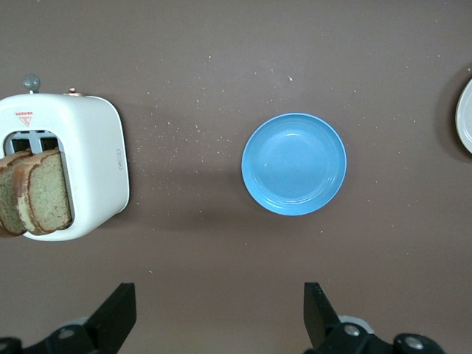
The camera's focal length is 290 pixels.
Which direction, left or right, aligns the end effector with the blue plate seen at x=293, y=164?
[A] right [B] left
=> A
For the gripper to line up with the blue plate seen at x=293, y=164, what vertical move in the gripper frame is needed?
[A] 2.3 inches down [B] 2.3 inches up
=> B
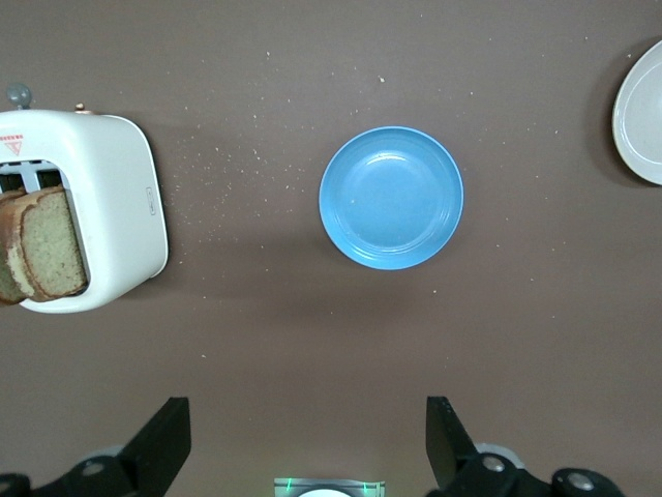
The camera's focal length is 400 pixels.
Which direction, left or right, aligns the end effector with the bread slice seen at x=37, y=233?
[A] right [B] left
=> B
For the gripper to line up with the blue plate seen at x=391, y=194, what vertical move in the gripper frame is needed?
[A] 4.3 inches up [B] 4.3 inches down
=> A
